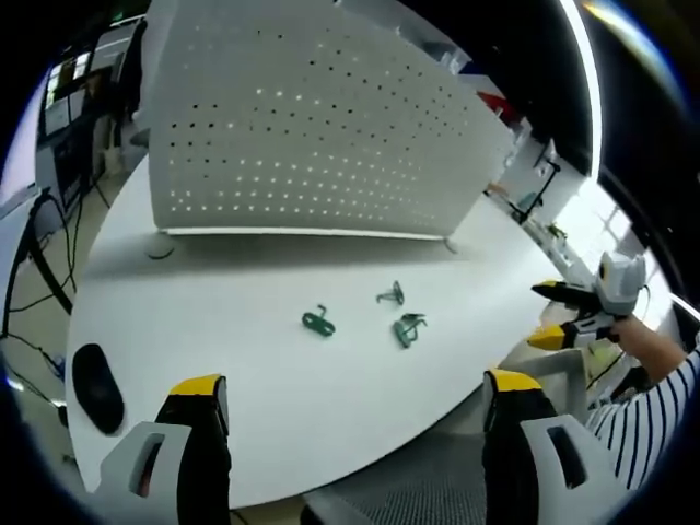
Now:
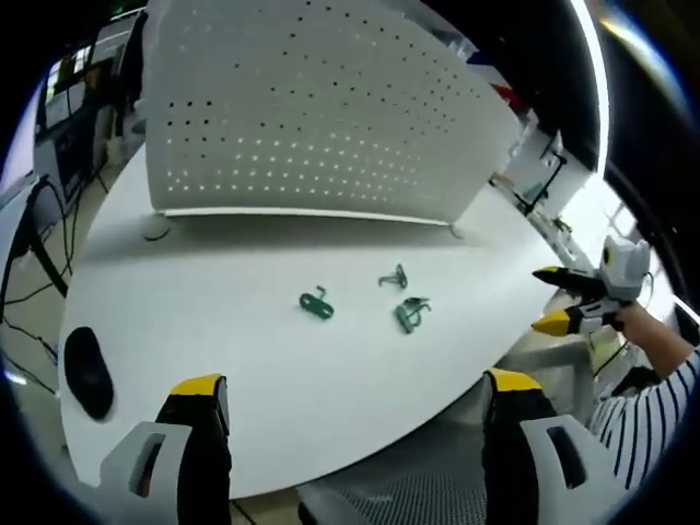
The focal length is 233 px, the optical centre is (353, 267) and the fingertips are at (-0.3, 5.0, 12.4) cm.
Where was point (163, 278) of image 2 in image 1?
[169, 297]
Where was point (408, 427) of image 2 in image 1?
[406, 436]
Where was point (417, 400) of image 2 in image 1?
[414, 412]
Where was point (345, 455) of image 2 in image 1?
[345, 465]
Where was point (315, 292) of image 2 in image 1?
[317, 310]
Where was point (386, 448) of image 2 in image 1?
[386, 457]
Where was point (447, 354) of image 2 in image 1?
[443, 367]
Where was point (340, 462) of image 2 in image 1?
[343, 470]
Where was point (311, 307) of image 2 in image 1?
[313, 325]
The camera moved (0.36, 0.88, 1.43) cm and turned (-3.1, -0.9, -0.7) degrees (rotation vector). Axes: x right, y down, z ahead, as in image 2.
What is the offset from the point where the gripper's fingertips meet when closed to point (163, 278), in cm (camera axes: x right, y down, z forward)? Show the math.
Same point in image 1: (169, 297)
Lens distortion: too large to triangulate
Depth ≈ 22.1 cm
Right of the camera ≈ -23.9 cm
Down from the camera ≈ 1.3 cm
From the fingertips = (right, down, depth) − fingertips = (-23.9, 1.3, 22.1) − (-0.3, 5.0, 12.4) = (-23.6, -3.7, 9.7) cm
Would closing now pinch that exact spot? no
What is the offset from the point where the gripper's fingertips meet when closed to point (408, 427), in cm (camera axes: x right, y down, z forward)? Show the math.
Same point in image 1: (406, 436)
Lens distortion: too large to triangulate
Depth ≈ 22.2 cm
Right of the camera ≈ 6.5 cm
Down from the camera ≈ 18.8 cm
From the fingertips = (right, down, depth) − fingertips = (6.5, 18.8, 22.2) − (-0.3, 5.0, 12.4) = (6.8, 13.8, 9.8) cm
Would closing now pinch that exact spot? no
